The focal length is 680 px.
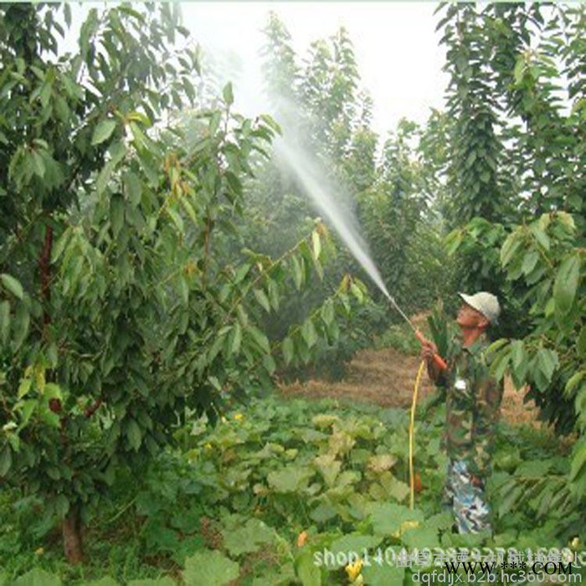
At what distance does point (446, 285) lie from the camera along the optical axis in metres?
11.8

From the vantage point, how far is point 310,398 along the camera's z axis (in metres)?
9.09

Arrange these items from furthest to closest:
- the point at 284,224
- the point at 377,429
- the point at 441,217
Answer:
1. the point at 441,217
2. the point at 284,224
3. the point at 377,429

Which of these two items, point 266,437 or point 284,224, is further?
point 284,224

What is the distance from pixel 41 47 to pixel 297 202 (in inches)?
223

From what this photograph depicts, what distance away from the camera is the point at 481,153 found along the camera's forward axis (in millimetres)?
7062

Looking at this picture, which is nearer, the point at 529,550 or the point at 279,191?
the point at 529,550

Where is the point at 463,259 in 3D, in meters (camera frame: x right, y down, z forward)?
(1.92, -0.37, 7.62)

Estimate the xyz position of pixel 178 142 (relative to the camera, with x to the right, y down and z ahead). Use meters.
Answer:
(-1.44, -1.90, 8.53)

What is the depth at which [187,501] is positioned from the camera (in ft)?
17.3

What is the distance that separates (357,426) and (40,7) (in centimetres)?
439

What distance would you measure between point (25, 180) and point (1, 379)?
111 centimetres

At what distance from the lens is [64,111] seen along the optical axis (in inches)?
133

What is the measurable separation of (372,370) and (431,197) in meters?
3.43

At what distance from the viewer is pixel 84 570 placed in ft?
14.1

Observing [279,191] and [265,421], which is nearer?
[265,421]

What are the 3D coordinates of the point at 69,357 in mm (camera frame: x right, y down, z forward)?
(-1249, 362, 3768)

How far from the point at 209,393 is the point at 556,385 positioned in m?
3.06

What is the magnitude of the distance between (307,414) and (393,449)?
1.77m

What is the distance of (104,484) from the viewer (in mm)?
4285

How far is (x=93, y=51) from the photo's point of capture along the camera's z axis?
12.2 ft

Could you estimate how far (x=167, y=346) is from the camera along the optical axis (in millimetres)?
3977

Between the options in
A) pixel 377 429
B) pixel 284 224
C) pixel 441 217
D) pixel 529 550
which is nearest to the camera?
pixel 529 550
